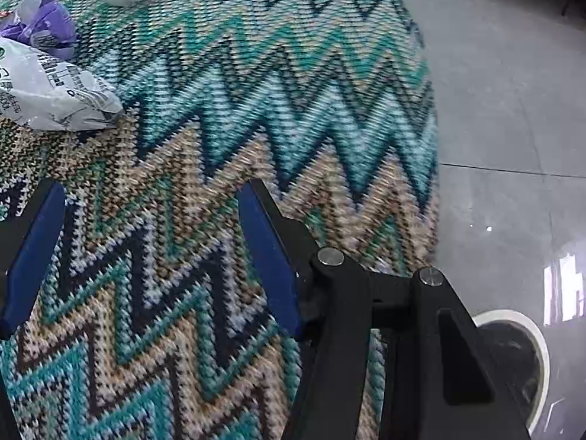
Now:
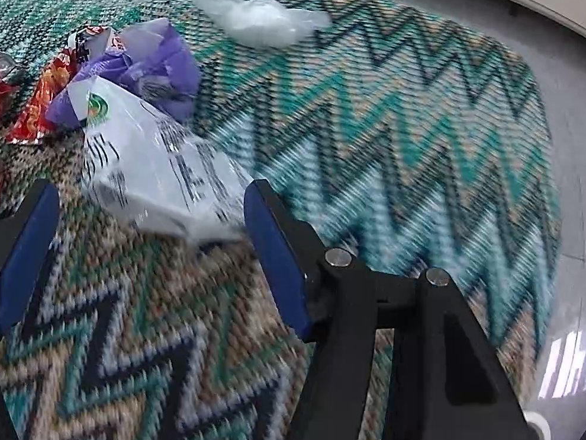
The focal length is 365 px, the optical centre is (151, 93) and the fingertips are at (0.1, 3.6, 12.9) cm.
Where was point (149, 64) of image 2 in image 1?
[34, 23]
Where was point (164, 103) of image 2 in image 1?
[52, 50]
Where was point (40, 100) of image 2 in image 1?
out of view
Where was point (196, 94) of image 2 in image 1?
[75, 41]
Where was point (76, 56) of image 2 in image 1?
out of view
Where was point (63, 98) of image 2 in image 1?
out of view
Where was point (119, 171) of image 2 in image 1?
[8, 81]
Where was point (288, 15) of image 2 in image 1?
out of view
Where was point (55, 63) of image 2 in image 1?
out of view
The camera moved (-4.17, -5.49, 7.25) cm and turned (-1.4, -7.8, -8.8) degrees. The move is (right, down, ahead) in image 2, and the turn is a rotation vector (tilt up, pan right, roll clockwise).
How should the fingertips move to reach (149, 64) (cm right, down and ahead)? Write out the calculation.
Match in image 1: (34, 23)
Lens distortion: too large to triangulate
Depth ≈ 20.1 cm
Right of the camera = (x - centre x) · depth / focal length = (149 - 151) · 20.1 / 365 = -0.1 cm
Down from the camera = (y - centre y) · depth / focal length = (64 - 93) · 20.1 / 365 = -1.6 cm
From the fingertips = (right, down, depth) - fingertips = (-0.1, -1.6, 20.1) - (0.1, 3.6, 12.9) = (-0.2, -5.2, 7.2) cm
Between the fingers? no
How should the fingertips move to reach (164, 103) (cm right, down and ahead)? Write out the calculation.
Match in image 1: (52, 50)
Lens distortion: small
With the camera's turn undone = (52, 50) rotated by (1.4, 7.8, 8.8) degrees = (111, 32)
Parallax in y = 32 - 103 = -71 px
Pixels from centre = 32 - 93 = -61 px
Depth = (focal length · move down - pixels from centre · move ahead) / parallax = (365 · (-5.49) - (-61) · 7.25) / (-71) = (-2003.85 - (-442.25)) / (-71) = -1561.6 / (-71) = 22.0 cm
Right of the camera = (x - centre x) · depth / focal length = (164 - 151) · 22.0 / 365 = 0.8 cm
Down from the camera = (y - centre y) · depth / focal length = (103 - 93) · 22.0 / 365 = 0.6 cm
From the fingertips = (right, down, depth) - fingertips = (0.8, 0.6, 22.0) - (0.1, 3.6, 12.9) = (0.7, -3.0, 9.1) cm
Between the fingers? no
